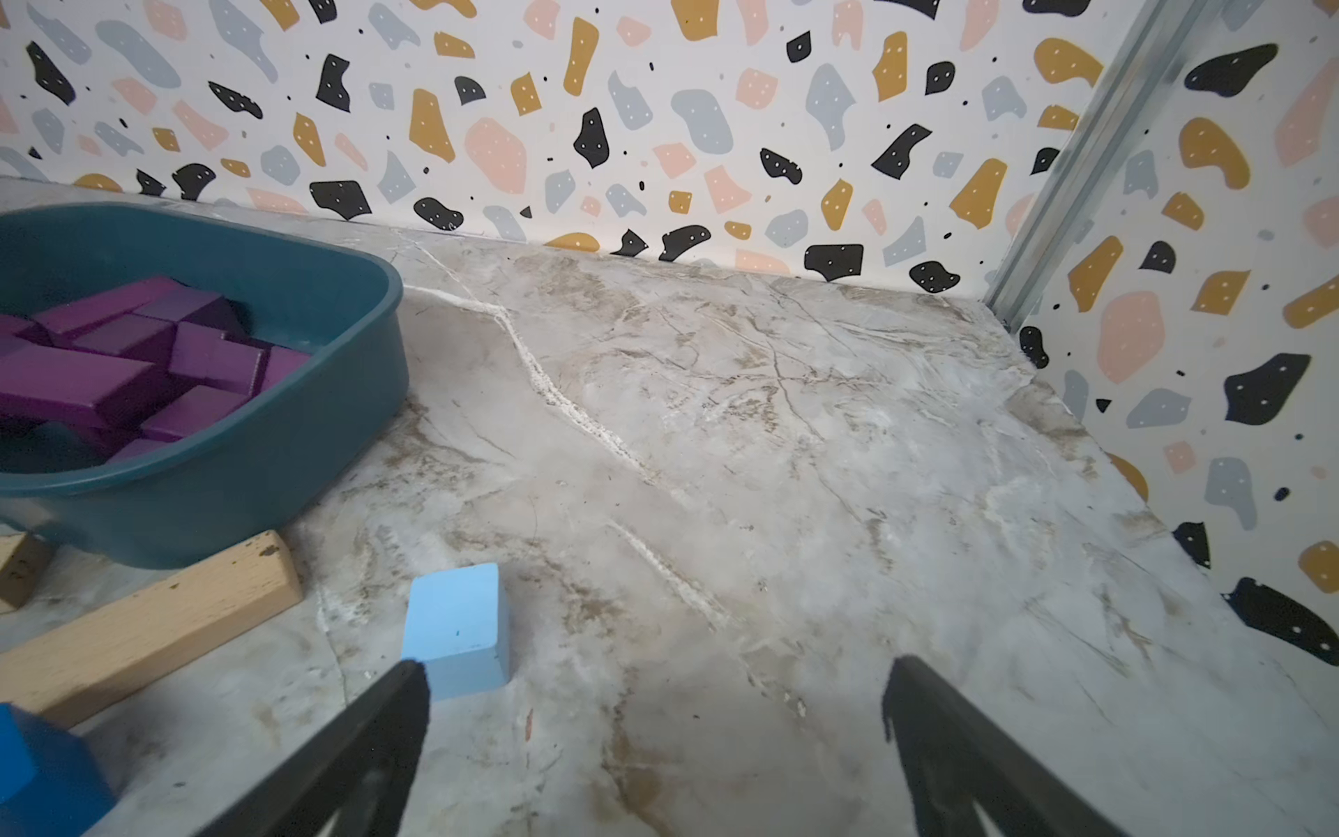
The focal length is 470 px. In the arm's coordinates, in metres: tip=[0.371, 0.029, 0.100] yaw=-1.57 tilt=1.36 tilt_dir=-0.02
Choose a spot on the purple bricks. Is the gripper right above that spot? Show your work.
Purple bricks: pixel (126, 370)
Where the gripper would land: (642, 811)
Offset right in the picture ~ -0.235 m
Offset up in the picture ~ 0.129 m
Picture right, in the arm's axes = (cos(yaw), sin(yaw)) = (cos(-1.57), sin(-1.57)) = (0.001, -1.000)
Picture up, in the arm's axes = (-sin(yaw), cos(yaw)) = (1.000, 0.001)
Move = offset right * picture right + offset up * picture up = -0.235 * (0.001, -1.000) + 0.129 * (1.000, 0.001) = (0.129, 0.235) m
New position = tip + move = (0.371, 0.029) + (0.129, 0.235) = (0.500, 0.264) m
Distance to move = sqrt(0.129**2 + 0.235**2) = 0.268 m
Lined up (within 0.02 m)? 0.268 >= 0.02, so no
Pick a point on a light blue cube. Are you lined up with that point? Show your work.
Light blue cube: pixel (455, 628)
Where the gripper would land: (642, 811)
Offset right in the picture ~ -0.063 m
Offset up in the picture ~ 0.036 m
Picture right, in the arm's axes = (cos(yaw), sin(yaw)) = (cos(-1.57), sin(-1.57)) = (0.001, -1.000)
Picture up, in the arm's axes = (-sin(yaw), cos(yaw)) = (1.000, 0.001)
Move = offset right * picture right + offset up * picture up = -0.063 * (0.001, -1.000) + 0.036 * (1.000, 0.001) = (0.036, 0.063) m
New position = tip + move = (0.371, 0.029) + (0.036, 0.063) = (0.407, 0.092) m
Distance to move = sqrt(0.036**2 + 0.063**2) = 0.073 m
Lined up (within 0.02 m)? 0.073 >= 0.02, so no
